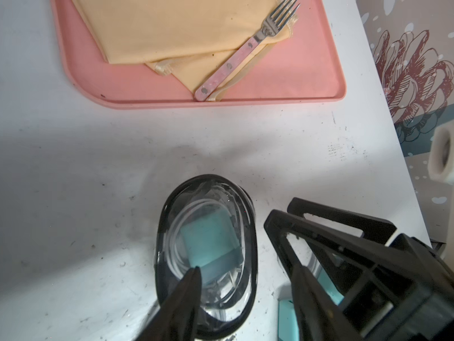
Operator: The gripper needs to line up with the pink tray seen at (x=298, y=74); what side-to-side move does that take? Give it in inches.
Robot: Estimate: 3.1 inches to the right.
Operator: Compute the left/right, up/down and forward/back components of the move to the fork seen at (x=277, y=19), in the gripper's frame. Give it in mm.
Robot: It's 44 millimeters to the right, 141 millimeters up and 275 millimeters forward in the gripper's frame.
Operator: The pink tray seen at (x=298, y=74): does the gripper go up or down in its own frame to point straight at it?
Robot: Shift up.
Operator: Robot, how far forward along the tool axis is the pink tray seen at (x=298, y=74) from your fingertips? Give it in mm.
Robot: Close to 264 millimeters.
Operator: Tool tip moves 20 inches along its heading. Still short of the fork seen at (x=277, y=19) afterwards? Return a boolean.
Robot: false
